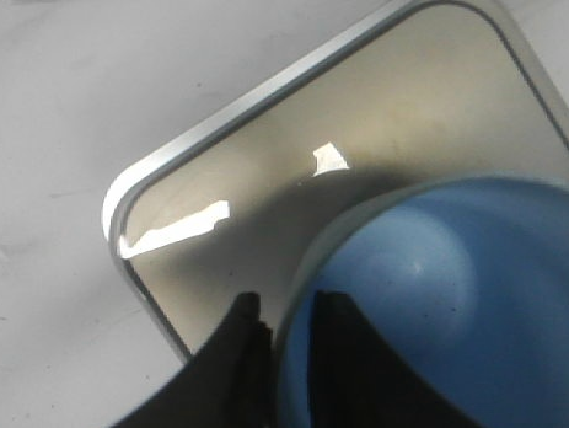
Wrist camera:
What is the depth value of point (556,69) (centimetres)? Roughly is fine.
22 centimetres
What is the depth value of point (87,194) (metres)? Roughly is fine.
0.22 metres
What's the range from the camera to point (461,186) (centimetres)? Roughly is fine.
16 centimetres
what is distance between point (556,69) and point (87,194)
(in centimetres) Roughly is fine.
18 centimetres
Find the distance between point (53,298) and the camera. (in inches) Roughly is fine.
9 inches
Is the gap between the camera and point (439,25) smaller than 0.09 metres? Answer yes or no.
no
